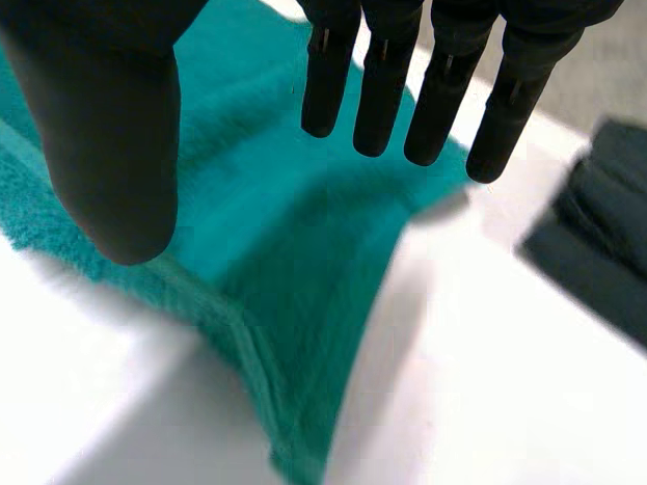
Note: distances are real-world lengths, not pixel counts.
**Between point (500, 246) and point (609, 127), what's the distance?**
Roughly 18.3 centimeters.

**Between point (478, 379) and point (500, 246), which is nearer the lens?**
Point (478, 379).

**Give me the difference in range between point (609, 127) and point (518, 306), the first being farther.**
Roughly 11.3 centimeters.

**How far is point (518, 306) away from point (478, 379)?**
Roughly 6.3 centimeters.

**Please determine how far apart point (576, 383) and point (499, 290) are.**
Roughly 6.4 centimeters.

